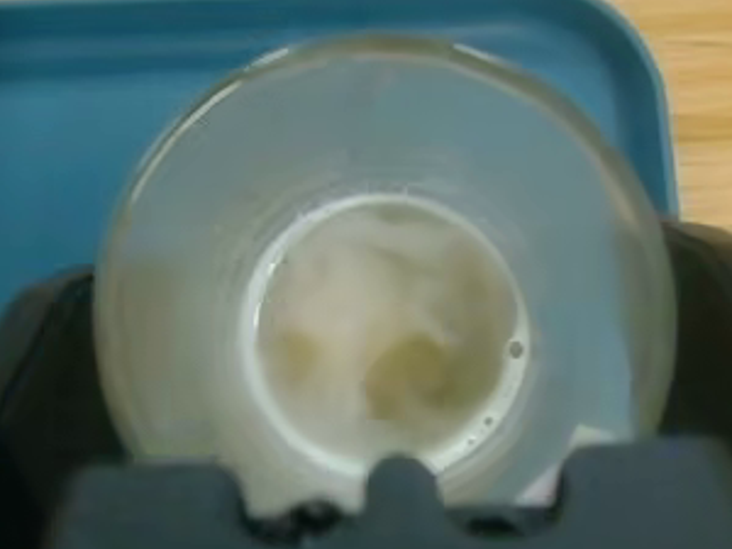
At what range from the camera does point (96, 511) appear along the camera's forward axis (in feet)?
0.179

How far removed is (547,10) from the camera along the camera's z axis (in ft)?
0.584

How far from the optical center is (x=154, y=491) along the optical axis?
0.056m

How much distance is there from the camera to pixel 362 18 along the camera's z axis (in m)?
0.184

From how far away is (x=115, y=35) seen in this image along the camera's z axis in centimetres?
18.7

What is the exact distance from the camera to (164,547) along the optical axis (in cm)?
5.2

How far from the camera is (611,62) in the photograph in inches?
7.02

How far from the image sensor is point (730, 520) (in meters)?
0.051

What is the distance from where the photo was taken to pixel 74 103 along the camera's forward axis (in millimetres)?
184
